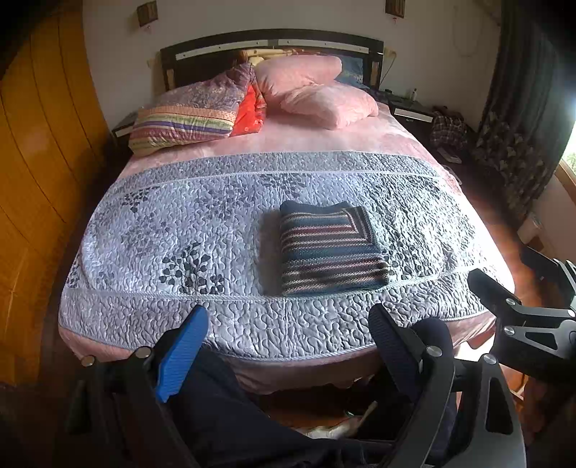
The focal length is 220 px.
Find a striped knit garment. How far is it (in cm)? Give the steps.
Pixel: (329, 247)
Edges: (280, 249), (378, 245)
Span in pixels = √((378 - 280)² + (249 - 245)²) = 98 px
Physical span ≈ 24.8 cm
Depth = focal length · physical span / span in pixels = 220 · 24.8 / 98 = 55.7 cm
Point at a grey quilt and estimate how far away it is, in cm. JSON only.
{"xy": [180, 216], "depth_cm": 65.4}
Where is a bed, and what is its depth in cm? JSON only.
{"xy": [252, 335], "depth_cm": 44.4}
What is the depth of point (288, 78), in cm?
94.4
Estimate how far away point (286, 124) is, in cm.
104.9
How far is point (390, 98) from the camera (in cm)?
149.3
